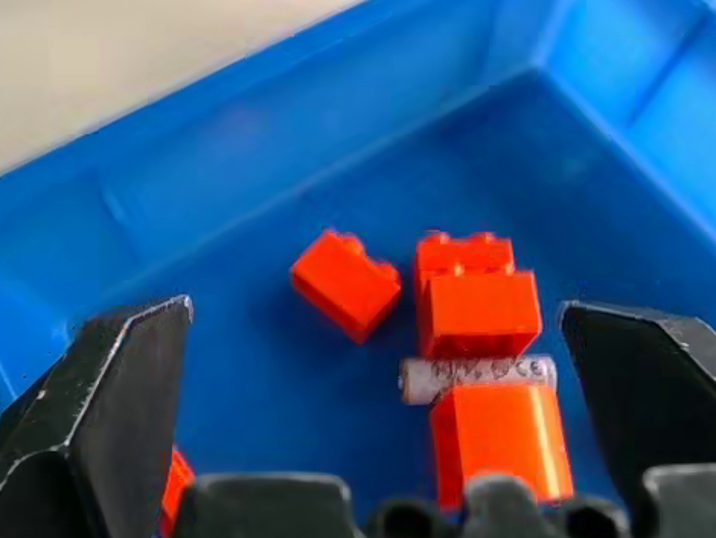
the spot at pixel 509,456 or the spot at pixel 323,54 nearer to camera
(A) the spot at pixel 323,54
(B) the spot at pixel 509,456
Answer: B
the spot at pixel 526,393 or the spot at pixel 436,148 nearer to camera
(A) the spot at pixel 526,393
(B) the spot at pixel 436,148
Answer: A
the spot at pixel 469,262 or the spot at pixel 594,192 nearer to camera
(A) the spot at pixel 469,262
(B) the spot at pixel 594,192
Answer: A
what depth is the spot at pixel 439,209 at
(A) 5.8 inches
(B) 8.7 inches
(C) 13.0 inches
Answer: B
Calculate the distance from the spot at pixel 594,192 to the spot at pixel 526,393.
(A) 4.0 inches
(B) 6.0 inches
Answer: A
